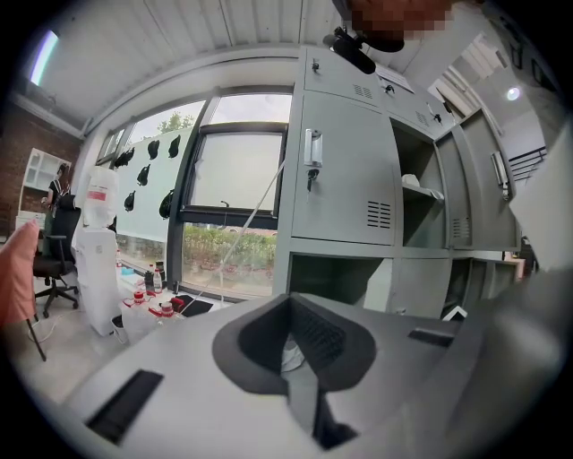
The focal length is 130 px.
From where the picture was taken, the spot at (x=298, y=251) is about 27.0 centimetres away.
In camera coordinates, the spot at (x=326, y=154) has a depth of 28.9 centimetres.
From the lens, the spot at (x=353, y=162) is about 29.0 centimetres away.
